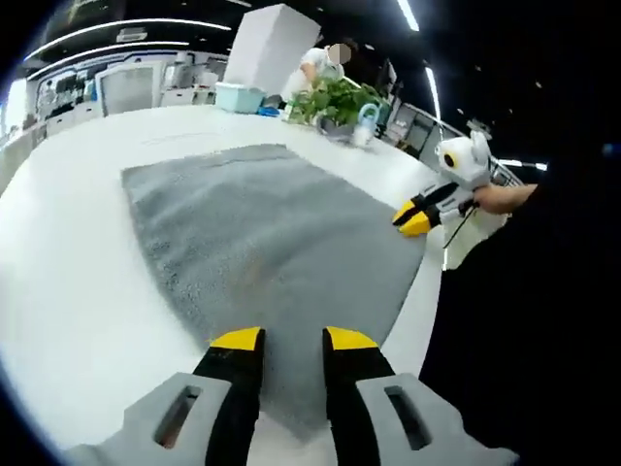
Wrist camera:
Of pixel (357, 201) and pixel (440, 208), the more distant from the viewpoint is pixel (357, 201).
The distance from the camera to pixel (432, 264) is 25.6 centimetres.
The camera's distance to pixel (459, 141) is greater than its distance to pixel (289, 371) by 9.5 centimetres.
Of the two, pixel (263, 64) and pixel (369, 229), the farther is pixel (263, 64).
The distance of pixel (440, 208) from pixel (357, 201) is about 13.6 centimetres.
